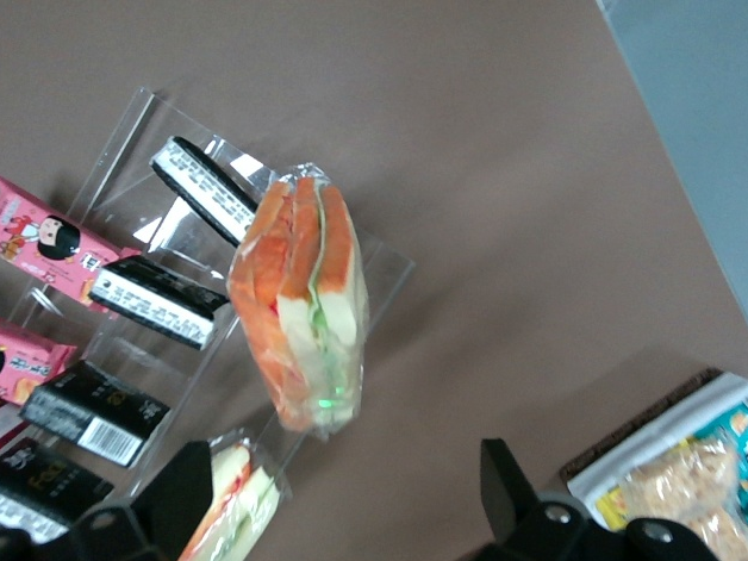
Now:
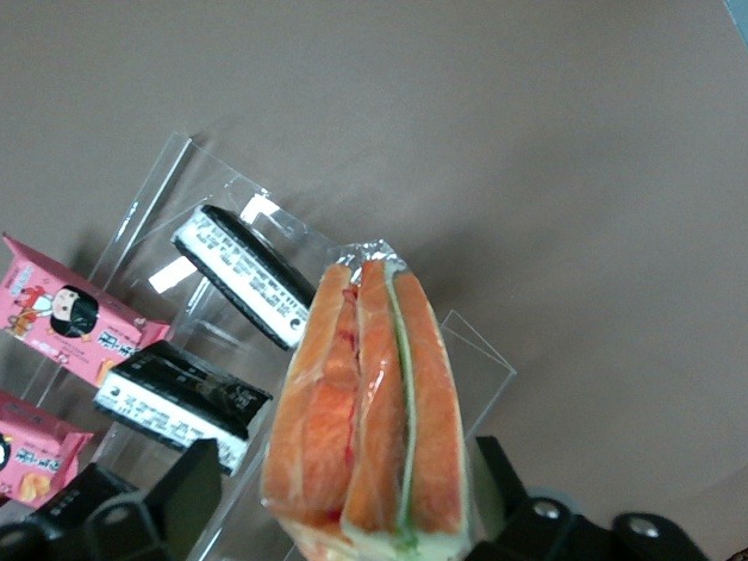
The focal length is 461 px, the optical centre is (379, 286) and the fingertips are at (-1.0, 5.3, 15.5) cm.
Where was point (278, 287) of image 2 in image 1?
[234, 200]
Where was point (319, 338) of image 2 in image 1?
[265, 220]
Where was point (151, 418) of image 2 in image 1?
[137, 304]
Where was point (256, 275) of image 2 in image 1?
[217, 191]
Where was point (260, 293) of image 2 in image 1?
[220, 205]
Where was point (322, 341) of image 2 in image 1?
[267, 221]
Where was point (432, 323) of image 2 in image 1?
[344, 209]
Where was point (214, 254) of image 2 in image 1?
[184, 174]
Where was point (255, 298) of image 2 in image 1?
[217, 208]
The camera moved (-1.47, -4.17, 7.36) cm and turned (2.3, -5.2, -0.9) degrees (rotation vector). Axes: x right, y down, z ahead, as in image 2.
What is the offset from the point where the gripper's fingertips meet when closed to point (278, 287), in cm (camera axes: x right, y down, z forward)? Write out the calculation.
In image 1: (234, 200)
Lens distortion: small
Corrected for the turn = (234, 200) rotated by (-2.3, 5.2, 0.9) degrees = (281, 219)
Shift in y = 219 - 287 = -68 px
Pixels from centre = 219 - 286 = -67 px
Depth = (focal length * move down - pixels from centre * move ahead) / shift = (461 * (-4.17) - (-67) * 7.36) / (-68) = (-1922.37 - (-493.12)) / (-68) = -1429.25 / (-68) = 21.0 cm
Right of the camera = (x - centre x) * depth / focal length = (278 - 379) * 21.0 / 461 = -4.6 cm
Down from the camera = (y - centre y) * depth / focal length = (287 - 286) * 21.0 / 461 = 0.0 cm
From the fingertips = (right, down, depth) - fingertips = (-4.6, 0.0, 21.0) - (-1.0, 5.3, 15.5) = (-3.6, -5.3, 5.5) cm
Between the fingers? no
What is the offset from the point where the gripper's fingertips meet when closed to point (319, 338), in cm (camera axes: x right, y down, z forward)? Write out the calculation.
In image 1: (265, 220)
Lens distortion: small
Corrected for the turn = (265, 220) rotated by (-2.3, 5.2, 0.9) degrees = (310, 238)
Shift in y = 238 - 338 = -100 px
Pixels from centre = 238 - 286 = -48 px
Depth = (focal length * move down - pixels from centre * move ahead) / shift = (461 * (-4.17) - (-48) * 7.36) / (-100) = (-1922.37 - (-353.28)) / (-100) = -1569.09 / (-100) = 15.7 cm
Right of the camera = (x - centre x) * depth / focal length = (319 - 379) * 15.7 / 461 = -2.0 cm
Down from the camera = (y - centre y) * depth / focal length = (338 - 286) * 15.7 / 461 = 1.8 cm
From the fingertips = (right, down, depth) - fingertips = (-2.0, 1.8, 15.7) - (-1.0, 5.3, 15.5) = (-1.0, -3.5, 0.2) cm
Between the fingers? no
